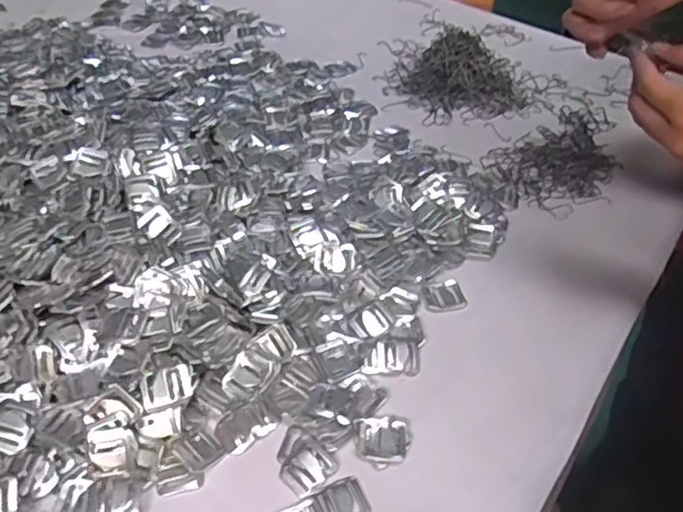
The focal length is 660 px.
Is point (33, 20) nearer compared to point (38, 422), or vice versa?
point (38, 422)

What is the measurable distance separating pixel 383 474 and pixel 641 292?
284 millimetres

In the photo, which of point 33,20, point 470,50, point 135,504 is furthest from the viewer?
point 33,20

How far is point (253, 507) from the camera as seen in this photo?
44.5 cm

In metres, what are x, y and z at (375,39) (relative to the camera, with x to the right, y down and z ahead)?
(0.044, -0.280, 0.850)

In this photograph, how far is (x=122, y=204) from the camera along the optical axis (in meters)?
0.58

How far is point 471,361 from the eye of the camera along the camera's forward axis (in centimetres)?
53.4

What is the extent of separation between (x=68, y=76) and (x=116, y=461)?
17.25 inches

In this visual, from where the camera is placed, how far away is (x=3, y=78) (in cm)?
67.7

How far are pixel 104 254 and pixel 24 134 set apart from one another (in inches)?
6.66

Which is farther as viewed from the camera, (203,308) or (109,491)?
(203,308)

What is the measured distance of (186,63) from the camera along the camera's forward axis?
2.606ft

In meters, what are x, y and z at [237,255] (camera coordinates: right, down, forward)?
(-0.087, 0.000, 0.551)

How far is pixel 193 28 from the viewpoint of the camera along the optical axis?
2.783 feet

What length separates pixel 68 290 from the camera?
0.49 meters

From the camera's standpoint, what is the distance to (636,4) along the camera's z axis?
1.522ft

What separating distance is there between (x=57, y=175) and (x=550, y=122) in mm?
518

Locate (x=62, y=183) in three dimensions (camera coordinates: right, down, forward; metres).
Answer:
(-0.243, -0.063, 0.573)

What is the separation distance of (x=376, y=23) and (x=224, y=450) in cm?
62.2

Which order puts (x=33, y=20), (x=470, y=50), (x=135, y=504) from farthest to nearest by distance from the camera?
1. (x=33, y=20)
2. (x=470, y=50)
3. (x=135, y=504)

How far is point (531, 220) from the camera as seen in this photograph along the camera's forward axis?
633 millimetres

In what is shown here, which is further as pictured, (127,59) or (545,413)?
(127,59)

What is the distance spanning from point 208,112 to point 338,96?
157 mm
